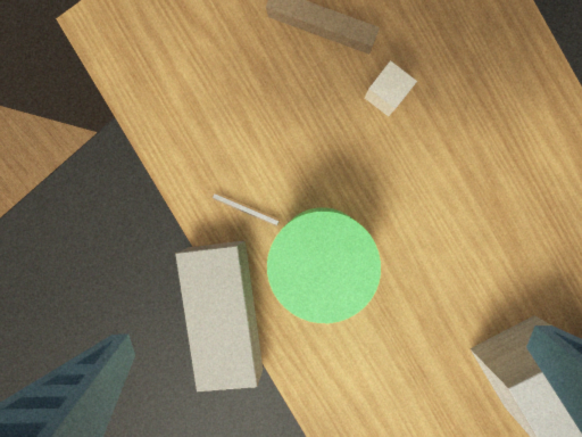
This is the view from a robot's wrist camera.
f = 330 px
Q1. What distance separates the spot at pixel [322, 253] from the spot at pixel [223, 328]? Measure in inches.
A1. 3.1 inches

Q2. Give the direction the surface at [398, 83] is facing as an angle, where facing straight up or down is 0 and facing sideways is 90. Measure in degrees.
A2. 0 degrees

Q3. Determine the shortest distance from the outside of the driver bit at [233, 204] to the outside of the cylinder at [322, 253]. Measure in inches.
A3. 0.2 inches

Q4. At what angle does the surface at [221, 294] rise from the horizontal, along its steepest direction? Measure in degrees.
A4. 0 degrees

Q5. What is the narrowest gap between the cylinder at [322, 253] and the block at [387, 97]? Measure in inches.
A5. 2.5 inches

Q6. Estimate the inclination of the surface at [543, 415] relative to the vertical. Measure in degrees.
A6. 90 degrees

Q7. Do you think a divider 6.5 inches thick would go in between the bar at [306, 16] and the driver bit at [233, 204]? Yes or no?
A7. No

